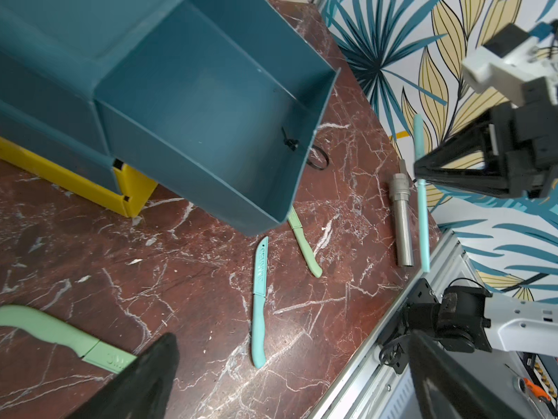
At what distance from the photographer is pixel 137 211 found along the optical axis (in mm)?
305

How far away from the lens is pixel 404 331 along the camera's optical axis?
44.1cm

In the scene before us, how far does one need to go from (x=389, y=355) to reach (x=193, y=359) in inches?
13.28

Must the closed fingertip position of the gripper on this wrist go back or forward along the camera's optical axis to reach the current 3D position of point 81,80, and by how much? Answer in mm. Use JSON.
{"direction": "forward", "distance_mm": 28}

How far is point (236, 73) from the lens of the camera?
0.258 metres

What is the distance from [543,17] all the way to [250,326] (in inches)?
27.35

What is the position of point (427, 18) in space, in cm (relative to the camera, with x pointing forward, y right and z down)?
(51.0, 33.8, -40.5)

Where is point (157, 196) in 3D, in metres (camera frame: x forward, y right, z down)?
(0.335, -0.167, -0.017)

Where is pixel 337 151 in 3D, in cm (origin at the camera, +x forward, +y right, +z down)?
(52.6, 13.4, -12.3)

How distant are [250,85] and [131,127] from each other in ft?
0.519

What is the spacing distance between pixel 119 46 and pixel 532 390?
993 millimetres

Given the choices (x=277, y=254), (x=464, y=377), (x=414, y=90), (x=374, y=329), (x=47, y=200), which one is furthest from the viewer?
(x=414, y=90)

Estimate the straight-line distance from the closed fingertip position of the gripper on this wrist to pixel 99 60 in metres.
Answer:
0.160

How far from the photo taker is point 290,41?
244 mm

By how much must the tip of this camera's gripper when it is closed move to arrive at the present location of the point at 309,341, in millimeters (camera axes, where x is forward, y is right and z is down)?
(276, 44, 146)

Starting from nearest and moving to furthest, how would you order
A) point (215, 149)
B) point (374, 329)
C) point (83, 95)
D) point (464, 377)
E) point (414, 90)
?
point (464, 377)
point (83, 95)
point (215, 149)
point (374, 329)
point (414, 90)

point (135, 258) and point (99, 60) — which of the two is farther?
point (135, 258)

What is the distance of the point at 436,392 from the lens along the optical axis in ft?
0.248

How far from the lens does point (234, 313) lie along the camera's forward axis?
13.19 inches

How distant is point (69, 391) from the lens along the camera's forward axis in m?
0.247

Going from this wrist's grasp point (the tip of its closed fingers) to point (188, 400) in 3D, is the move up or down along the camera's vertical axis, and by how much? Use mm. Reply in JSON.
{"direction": "down", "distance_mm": 162}

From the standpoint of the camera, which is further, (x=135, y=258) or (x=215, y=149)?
(x=135, y=258)

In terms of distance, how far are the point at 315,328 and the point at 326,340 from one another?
0.096 ft

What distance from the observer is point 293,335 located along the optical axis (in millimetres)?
362

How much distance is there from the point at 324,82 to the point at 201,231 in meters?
0.247

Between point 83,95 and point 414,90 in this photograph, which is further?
point 414,90

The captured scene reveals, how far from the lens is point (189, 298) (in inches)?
12.45
